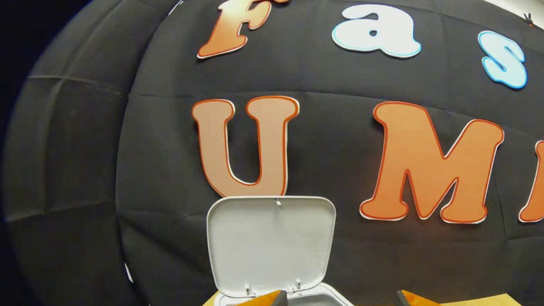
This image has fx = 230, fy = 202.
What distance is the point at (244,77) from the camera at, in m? 0.585 meters
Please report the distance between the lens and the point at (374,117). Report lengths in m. 0.481 meters
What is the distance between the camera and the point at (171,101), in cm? 64.7 centimeters
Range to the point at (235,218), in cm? 30.8 centimeters
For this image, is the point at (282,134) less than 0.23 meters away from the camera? nope
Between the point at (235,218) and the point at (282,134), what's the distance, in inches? 10.7 inches
